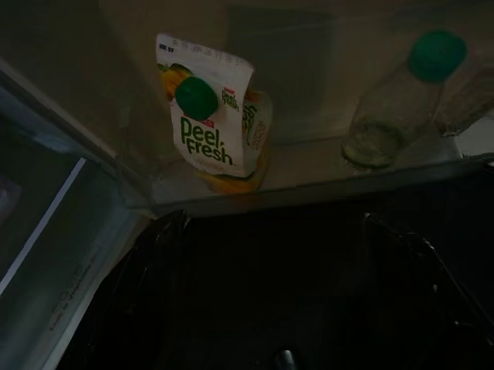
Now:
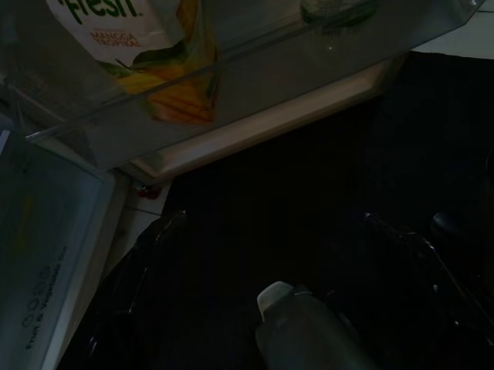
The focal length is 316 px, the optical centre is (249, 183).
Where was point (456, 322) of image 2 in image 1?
on the gripper
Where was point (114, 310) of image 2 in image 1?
on the gripper
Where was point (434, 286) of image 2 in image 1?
on the gripper
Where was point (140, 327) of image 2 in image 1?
on the gripper
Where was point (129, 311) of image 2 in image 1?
on the gripper
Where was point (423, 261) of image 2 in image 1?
on the gripper
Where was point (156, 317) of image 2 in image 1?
on the gripper
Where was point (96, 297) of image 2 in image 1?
on the gripper
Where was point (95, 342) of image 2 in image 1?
on the gripper
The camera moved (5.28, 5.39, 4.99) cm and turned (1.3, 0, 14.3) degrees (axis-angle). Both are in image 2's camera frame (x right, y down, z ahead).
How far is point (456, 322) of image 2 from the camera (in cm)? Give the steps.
In image 1: it moves with the camera, so can't triangulate
Depth by eye: about 6.3 cm
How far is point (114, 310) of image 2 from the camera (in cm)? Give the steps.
In image 1: it moves with the camera, so can't triangulate
Depth by eye: about 6.6 cm
